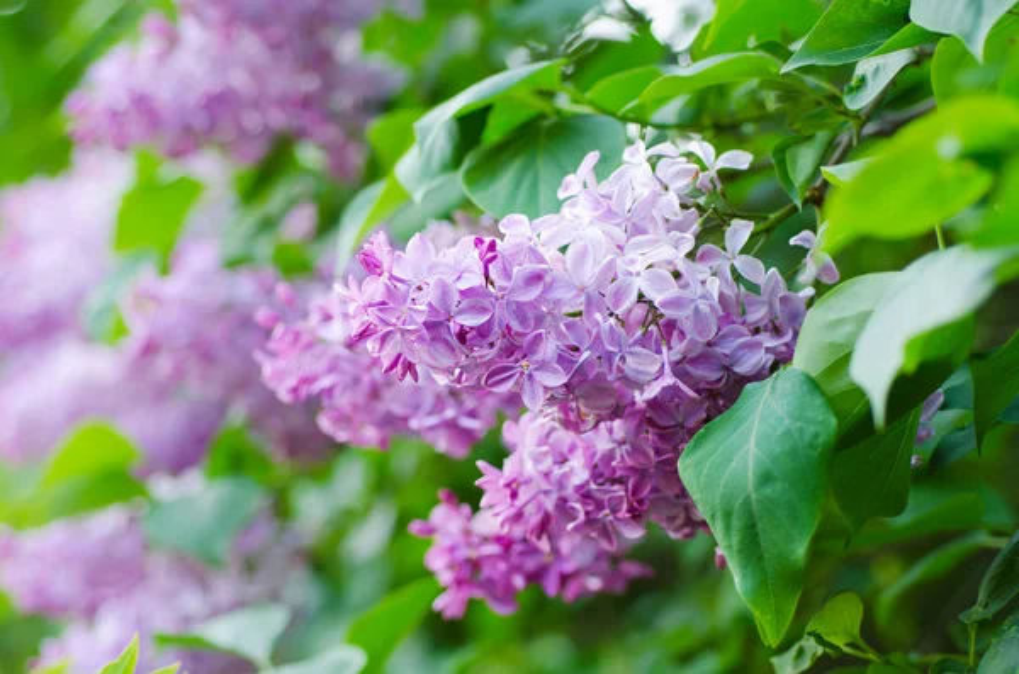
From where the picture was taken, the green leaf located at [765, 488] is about 47.5 cm away.
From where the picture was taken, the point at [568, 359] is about 50.5 cm away.
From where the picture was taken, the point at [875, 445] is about 52.1 cm away.
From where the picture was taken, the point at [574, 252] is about 50.6 cm away.
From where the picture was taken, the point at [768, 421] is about 48.0 cm away.
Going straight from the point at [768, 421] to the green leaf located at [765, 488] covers 1.9 cm.
